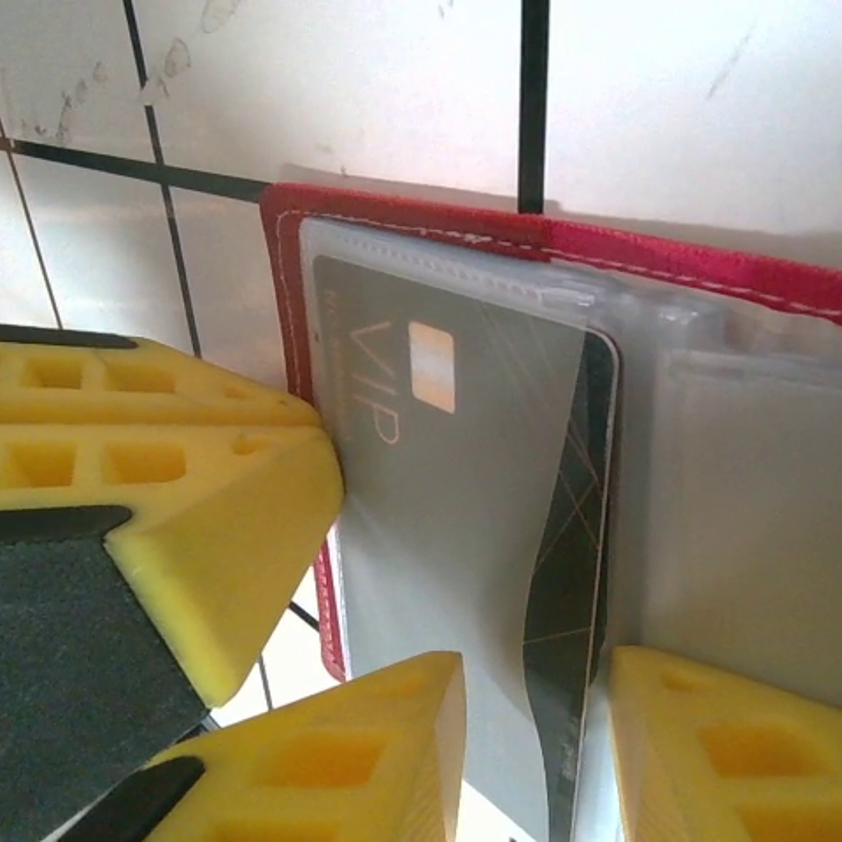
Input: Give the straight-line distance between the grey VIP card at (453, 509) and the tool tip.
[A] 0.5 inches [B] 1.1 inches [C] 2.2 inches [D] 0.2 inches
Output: [B]
